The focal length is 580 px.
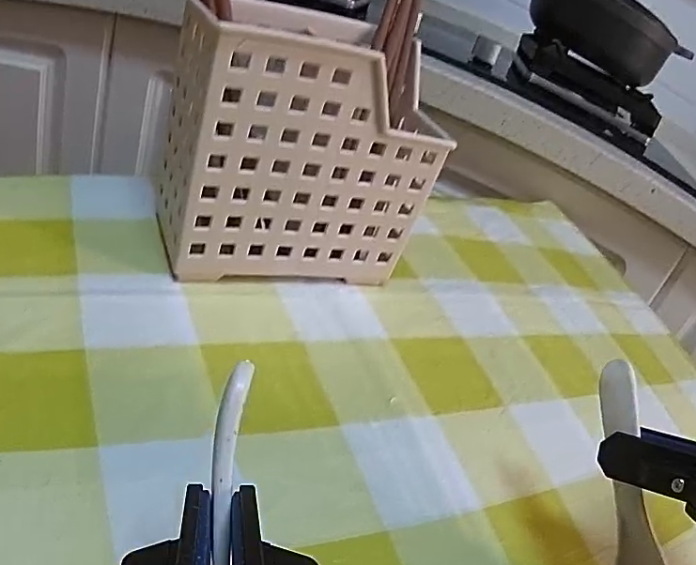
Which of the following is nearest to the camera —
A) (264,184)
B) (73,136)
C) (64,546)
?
(64,546)

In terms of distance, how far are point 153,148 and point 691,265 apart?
0.69m

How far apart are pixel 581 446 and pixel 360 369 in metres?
0.15

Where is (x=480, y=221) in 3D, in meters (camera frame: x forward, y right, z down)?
(0.526, 0.123, -0.058)

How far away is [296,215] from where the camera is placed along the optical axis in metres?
0.31

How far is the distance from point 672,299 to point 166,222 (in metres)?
0.63

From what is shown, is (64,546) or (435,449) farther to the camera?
(435,449)

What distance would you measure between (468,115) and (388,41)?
270 millimetres

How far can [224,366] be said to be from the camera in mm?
273

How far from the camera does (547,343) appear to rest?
1.314 ft

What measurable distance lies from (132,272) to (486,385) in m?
0.21

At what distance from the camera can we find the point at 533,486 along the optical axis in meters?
0.28

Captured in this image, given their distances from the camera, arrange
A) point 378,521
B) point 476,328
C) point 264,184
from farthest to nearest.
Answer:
point 476,328 > point 264,184 > point 378,521

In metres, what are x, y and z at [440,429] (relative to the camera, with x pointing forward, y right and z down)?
(0.291, 0.050, 0.074)

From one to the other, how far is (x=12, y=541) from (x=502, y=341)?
314 millimetres

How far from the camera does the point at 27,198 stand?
332 mm

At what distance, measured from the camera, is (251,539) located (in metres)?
0.10

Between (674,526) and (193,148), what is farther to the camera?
(674,526)

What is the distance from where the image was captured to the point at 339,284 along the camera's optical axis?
362 mm

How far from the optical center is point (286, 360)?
292 millimetres

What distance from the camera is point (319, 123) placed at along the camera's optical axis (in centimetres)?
28.1

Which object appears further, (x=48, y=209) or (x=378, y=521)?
(x=48, y=209)

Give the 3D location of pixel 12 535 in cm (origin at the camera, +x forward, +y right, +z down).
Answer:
(16.7, -11.8, 9.0)
